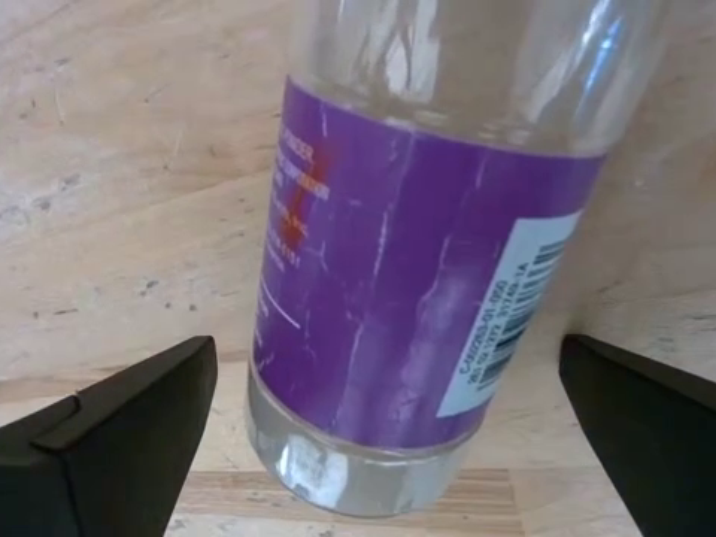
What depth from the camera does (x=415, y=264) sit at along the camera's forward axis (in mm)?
64

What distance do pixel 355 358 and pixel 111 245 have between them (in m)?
0.086

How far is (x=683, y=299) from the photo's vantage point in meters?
0.094

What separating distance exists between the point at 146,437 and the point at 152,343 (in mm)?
69

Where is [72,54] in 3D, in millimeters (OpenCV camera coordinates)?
(-63, -47, 103)

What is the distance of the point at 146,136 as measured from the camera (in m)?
0.108

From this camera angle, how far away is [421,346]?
71 mm

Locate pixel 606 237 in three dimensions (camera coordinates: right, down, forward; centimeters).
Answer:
(4.7, -0.6, 9.3)

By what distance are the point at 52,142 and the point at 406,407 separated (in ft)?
0.346

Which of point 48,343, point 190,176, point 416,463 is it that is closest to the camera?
point 416,463

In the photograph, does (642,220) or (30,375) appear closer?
(642,220)

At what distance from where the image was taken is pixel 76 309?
0.462 feet

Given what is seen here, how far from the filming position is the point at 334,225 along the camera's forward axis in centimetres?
6.5

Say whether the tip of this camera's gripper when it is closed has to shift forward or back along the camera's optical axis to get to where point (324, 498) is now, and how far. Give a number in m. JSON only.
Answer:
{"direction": "back", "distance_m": 0.021}

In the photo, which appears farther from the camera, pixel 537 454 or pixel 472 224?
pixel 537 454

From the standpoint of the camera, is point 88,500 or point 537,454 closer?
point 88,500

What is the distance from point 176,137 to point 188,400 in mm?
57

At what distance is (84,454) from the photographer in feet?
0.198

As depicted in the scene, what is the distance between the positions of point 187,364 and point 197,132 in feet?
0.164

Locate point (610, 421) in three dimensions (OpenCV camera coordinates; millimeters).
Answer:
(48, 29, 92)

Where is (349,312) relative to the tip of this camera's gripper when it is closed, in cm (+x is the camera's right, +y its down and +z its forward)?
(-0.8, -1.3, -4.0)

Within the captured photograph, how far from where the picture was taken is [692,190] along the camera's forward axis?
0.085 m

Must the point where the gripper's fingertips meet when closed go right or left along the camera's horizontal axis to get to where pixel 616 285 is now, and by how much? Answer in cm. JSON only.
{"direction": "right", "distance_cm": 4.4}

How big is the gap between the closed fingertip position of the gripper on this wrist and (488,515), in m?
0.064

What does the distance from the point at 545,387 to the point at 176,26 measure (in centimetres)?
11.0

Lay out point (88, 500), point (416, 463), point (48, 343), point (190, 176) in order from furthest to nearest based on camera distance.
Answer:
point (48, 343) > point (190, 176) > point (416, 463) > point (88, 500)

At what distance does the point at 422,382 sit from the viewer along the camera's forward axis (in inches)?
2.93
